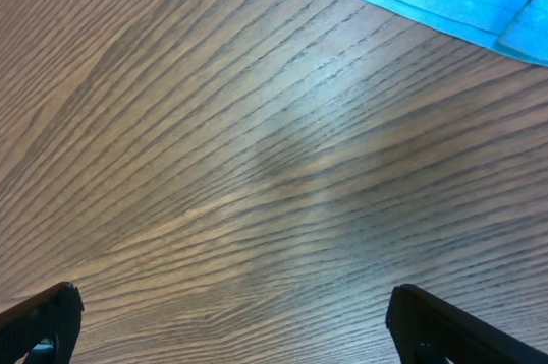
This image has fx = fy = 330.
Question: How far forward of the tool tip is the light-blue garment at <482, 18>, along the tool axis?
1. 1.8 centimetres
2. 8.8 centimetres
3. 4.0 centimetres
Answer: 2.

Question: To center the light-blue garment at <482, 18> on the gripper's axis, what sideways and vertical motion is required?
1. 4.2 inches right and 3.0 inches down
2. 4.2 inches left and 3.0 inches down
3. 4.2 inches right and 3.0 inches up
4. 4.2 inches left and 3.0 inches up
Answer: 3.

